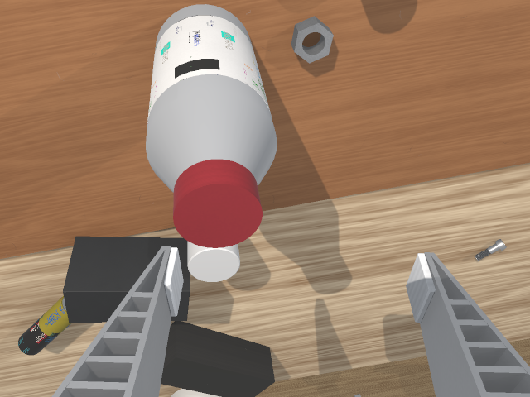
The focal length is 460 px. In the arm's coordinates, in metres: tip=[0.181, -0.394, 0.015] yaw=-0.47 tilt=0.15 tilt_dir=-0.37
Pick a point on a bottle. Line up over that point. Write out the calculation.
Bottle: at (209, 126)
Where the gripper would land: (271, 164)
Error right in the image ≈ -0.024 m
Error up in the image ≈ 0.027 m
Image right, in the arm's axes = (cos(yaw), sin(yaw)) = (cos(-0.47), sin(-0.47)) = (0.892, -0.453)
Image up, in the arm's axes = (-sin(yaw), cos(yaw)) = (0.453, 0.892)
Move = error right × image right + error up × image up = -0.024 × (0.892, -0.453) + 0.027 × (0.453, 0.892) = (-0.009, 0.035) m
Target = tip + move = (0.181, -0.394) + (-0.009, 0.035) = (0.172, -0.359) m
Length of the move = √((-0.009)² + 0.035²) = 0.036 m
Already lined up (within 0.02 m)? 0.036 ≥ 0.02, so no
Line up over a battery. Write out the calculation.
Battery: at (45, 329)
Where the gripper would land: (271, 164)
Error right in the image ≈ -0.169 m
Error up in the image ≈ -0.210 m
Image right, in the arm's axes = (cos(yaw), sin(yaw)) = (cos(-0.47), sin(-0.47)) = (0.892, -0.453)
Image up, in the arm's axes = (-sin(yaw), cos(yaw)) = (0.453, 0.892)
Move = error right × image right + error up × image up = -0.169 × (0.892, -0.453) + (-0.210) × (0.453, 0.892) = (-0.246, -0.111) m
Target = tip + move = (0.181, -0.394) + (-0.246, -0.111) = (-0.065, -0.505) m
Length of the move = √((-0.246)² + (-0.111)²) = 0.270 m
Already lined up (within 0.02 m)? 0.270 ≥ 0.02, so no
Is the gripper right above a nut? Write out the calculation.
Nut: at (316, 49)
Where the gripper would land: (271, 164)
Error right in the image ≈ 0.038 m
Error up in the image ≈ 0.009 m
Image right, in the arm's axes = (cos(yaw), sin(yaw)) = (cos(-0.47), sin(-0.47)) = (0.892, -0.453)
Image up, in the arm's axes = (-sin(yaw), cos(yaw)) = (0.453, 0.892)
Move = error right × image right + error up × image up = 0.038 × (0.892, -0.453) + 0.009 × (0.453, 0.892) = (0.038, -0.009) m
Target = tip + move = (0.181, -0.394) + (0.038, -0.009) = (0.219, -0.403) m
Length of the move = √(0.038² + (-0.009)²) = 0.039 m
Lined up (within 0.02 m)? 0.039 ≥ 0.02, so no
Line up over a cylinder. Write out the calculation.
Cylinder: at (213, 262)
Where the gripper would land: (271, 164)
Error right in the image ≈ -0.029 m
Error up in the image ≈ -0.118 m
Image right, in the arm's axes = (cos(yaw), sin(yaw)) = (cos(-0.47), sin(-0.47)) = (0.892, -0.453)
Image up, in the arm's axes = (-sin(yaw), cos(yaw)) = (0.453, 0.892)
Move = error right × image right + error up × image up = -0.029 × (0.892, -0.453) + (-0.118) × (0.453, 0.892) = (-0.079, -0.092) m
Target = tip + move = (0.181, -0.394) + (-0.079, -0.092) = (0.102, -0.486) m
Length of the move = √((-0.079)² + (-0.092)²) = 0.121 m
Already lined up (within 0.02 m)? 0.121 ≥ 0.02, so no
